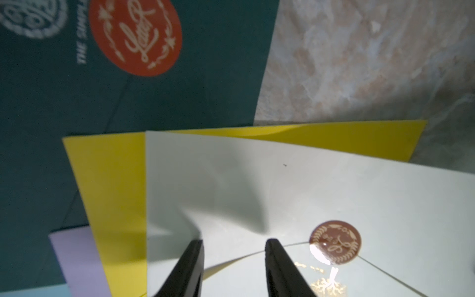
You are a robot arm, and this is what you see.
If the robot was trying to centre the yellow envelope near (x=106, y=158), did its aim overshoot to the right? yes
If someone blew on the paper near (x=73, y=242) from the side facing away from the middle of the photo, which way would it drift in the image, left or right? right
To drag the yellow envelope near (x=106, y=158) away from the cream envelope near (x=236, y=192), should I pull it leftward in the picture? yes
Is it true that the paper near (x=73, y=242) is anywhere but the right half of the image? yes
